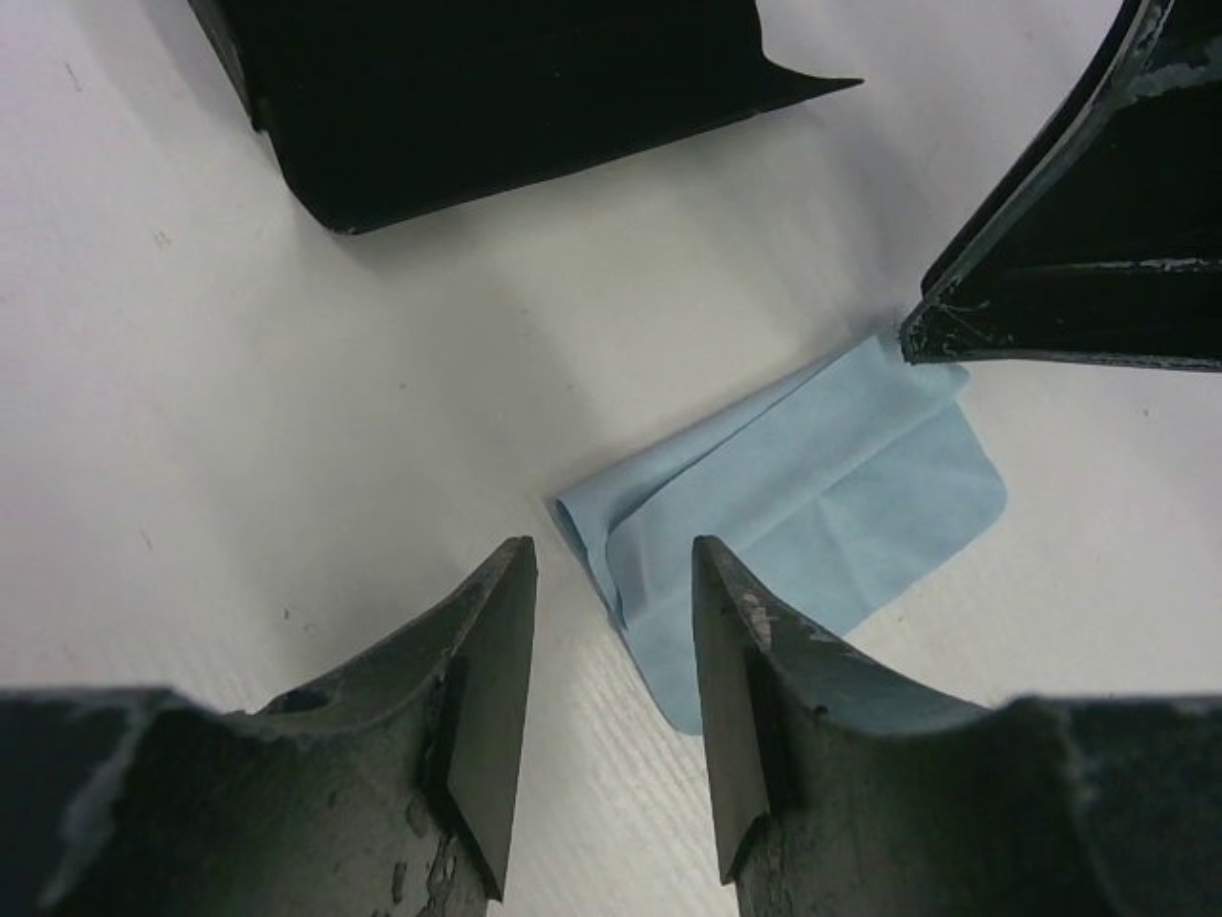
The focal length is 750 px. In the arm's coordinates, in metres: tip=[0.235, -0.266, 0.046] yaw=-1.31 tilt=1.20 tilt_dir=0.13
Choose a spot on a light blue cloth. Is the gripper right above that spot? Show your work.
Light blue cloth: pixel (846, 478)
Going straight down, the gripper lands at: (563, 577)
Error right in the image ≈ 0.084 m
Error up in the image ≈ 0.031 m
Image right, in the arm's axes = (cos(yaw), sin(yaw)) = (cos(-1.31), sin(-1.31)) = (0.258, -0.966)
Image up, in the arm's axes = (-sin(yaw), cos(yaw)) = (0.966, 0.258)
Move = error right × image right + error up × image up = 0.084 × (0.258, -0.966) + 0.031 × (0.966, 0.258) = (0.052, -0.073) m
Target = tip + move = (0.235, -0.266) + (0.052, -0.073) = (0.287, -0.339) m
Distance to move = √(0.052² + (-0.073)²) = 0.090 m
Lined up (within 0.02 m)? 0.090 ≥ 0.02, so no
